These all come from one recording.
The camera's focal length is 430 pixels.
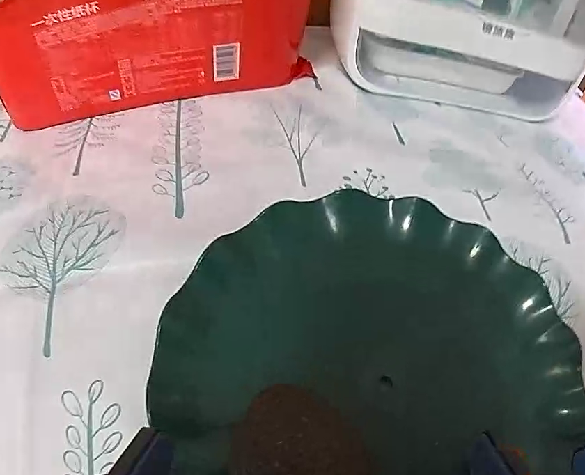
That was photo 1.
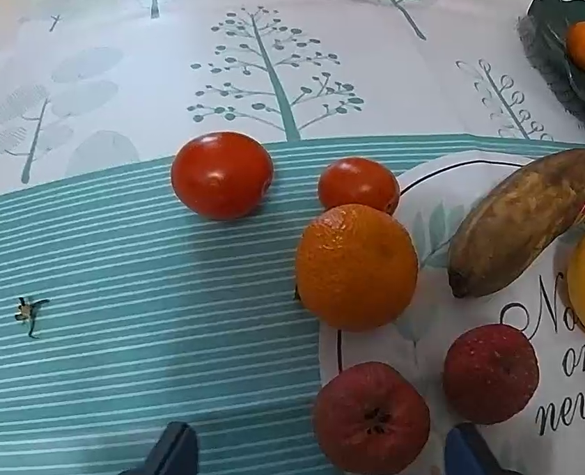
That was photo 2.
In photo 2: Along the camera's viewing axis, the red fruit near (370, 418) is 105 mm out.
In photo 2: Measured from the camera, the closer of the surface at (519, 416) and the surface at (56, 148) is the surface at (519, 416).
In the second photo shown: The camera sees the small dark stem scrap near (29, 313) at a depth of 141 mm.
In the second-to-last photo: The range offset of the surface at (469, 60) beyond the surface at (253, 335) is 135 mm.
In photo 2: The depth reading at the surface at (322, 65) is 221 mm.
